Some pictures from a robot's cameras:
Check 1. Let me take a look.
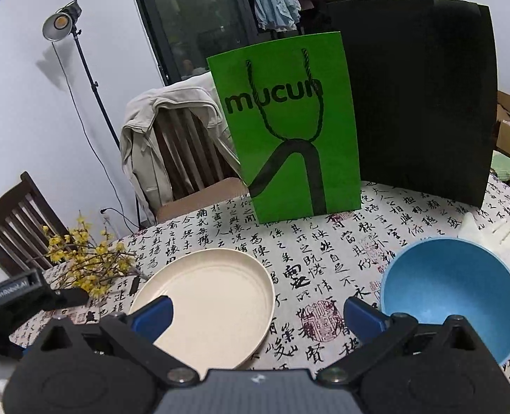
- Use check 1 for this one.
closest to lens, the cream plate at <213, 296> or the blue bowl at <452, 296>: the blue bowl
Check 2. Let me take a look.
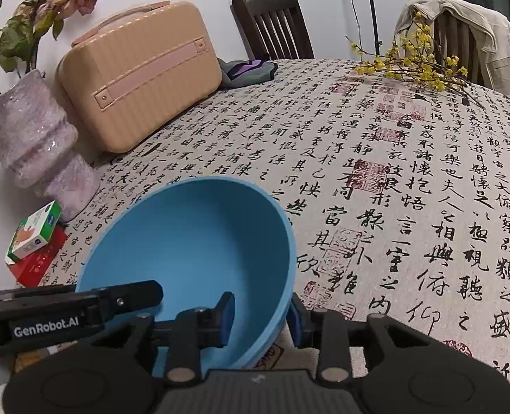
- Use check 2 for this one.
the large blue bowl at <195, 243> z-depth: 18.8 cm
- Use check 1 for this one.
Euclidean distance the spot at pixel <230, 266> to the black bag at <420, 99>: 38.6 cm
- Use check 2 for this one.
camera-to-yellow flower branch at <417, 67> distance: 39.5 cm
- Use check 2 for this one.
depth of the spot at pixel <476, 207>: 19.4 cm
